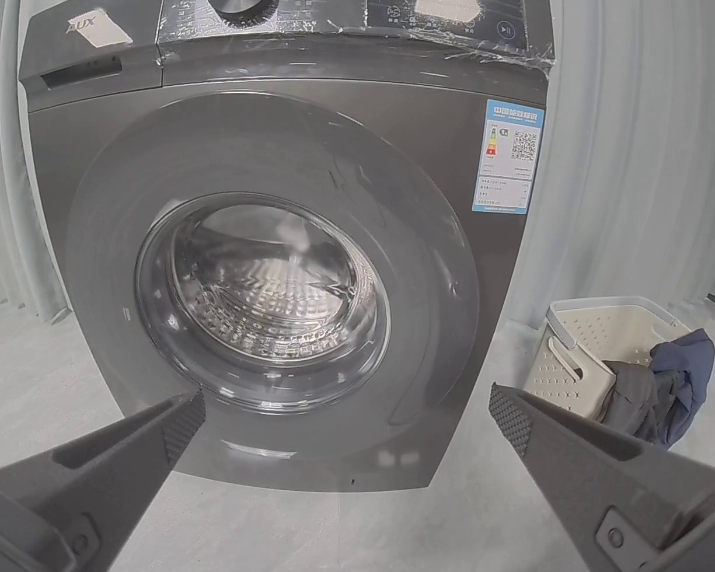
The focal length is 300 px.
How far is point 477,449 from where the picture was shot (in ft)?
2.26

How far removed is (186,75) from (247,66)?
0.194 ft

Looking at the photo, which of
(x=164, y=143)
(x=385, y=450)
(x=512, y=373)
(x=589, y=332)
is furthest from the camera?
(x=512, y=373)

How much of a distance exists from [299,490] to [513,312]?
0.95 meters

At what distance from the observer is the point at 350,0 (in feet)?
0.60

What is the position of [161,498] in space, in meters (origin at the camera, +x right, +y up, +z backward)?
(-0.396, -0.462, -0.502)

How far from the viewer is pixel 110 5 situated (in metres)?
0.16

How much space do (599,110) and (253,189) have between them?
3.817ft

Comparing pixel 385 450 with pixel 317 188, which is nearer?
pixel 317 188

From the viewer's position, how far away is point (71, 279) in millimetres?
279

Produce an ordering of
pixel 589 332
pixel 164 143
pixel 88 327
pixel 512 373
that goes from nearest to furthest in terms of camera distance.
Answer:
pixel 164 143 < pixel 88 327 < pixel 589 332 < pixel 512 373

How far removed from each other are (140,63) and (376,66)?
0.726 ft

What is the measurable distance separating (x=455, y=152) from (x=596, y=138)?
993 mm

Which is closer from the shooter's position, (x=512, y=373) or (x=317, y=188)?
(x=317, y=188)

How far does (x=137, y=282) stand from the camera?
309 mm

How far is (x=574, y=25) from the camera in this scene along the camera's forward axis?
0.60 metres

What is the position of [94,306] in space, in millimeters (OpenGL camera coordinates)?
(-323, -36, -301)

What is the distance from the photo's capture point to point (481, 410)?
0.79 metres

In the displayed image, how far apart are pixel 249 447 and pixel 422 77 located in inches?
22.75

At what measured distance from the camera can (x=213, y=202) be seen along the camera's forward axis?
277 mm

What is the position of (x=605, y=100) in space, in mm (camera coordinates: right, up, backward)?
(858, 589, -740)

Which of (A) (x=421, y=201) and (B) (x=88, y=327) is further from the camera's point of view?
(B) (x=88, y=327)

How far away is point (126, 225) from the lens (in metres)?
0.27
